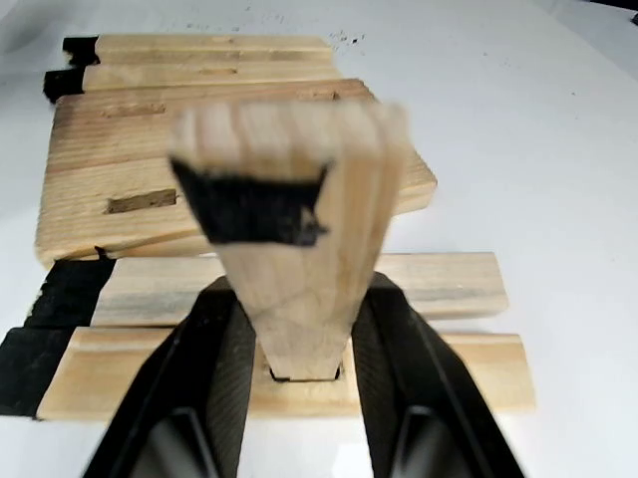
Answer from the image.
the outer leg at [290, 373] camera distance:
11 centimeters
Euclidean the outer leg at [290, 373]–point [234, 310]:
5 centimeters
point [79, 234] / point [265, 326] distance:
13 centimeters
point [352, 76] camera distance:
27 centimeters
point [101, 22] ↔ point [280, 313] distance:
38 centimeters
